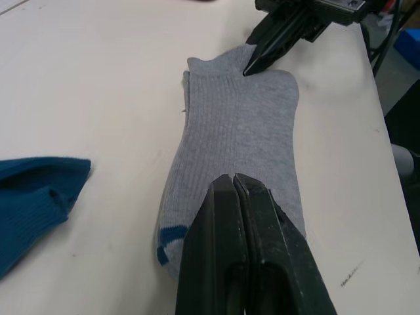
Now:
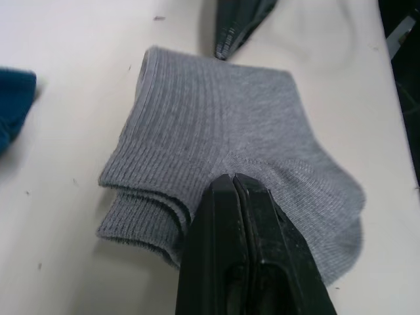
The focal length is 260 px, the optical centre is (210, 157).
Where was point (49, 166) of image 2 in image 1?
[92, 232]
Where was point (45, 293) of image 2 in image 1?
out of view
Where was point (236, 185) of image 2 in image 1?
on the gripper
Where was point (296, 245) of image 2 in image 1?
on the gripper
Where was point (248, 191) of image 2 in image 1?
on the gripper
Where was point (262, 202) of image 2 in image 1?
on the gripper
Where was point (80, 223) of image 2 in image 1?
[112, 284]
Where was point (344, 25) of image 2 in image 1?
[347, 108]
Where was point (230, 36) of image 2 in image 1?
moved
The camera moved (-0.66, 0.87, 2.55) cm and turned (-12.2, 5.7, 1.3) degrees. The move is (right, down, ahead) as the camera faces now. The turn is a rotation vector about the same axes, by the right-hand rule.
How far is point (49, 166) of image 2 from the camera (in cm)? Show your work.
Match in image 1: (92, 232)
Lens distortion: small
Without the rotation = (92, 232) rotated by (12.2, -5.7, -1.3) degrees = (66, 180)
Disparity in x = 66 − 49 = 17 px
Pixels from centre = 66 − 210 = -144 px
Depth = (focal length × move right − pixels from centre × move ahead) ÷ disparity = (260 × (-0.66) − (-144) × 2.55) ÷ 17 = (-171.6 − (-367.2)) ÷ 17 = 195.6 ÷ 17 = 11.5 cm
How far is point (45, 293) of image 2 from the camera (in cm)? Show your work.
Match in image 1: out of view, so can't triangulate
Depth by eye ≈ 9.4 cm
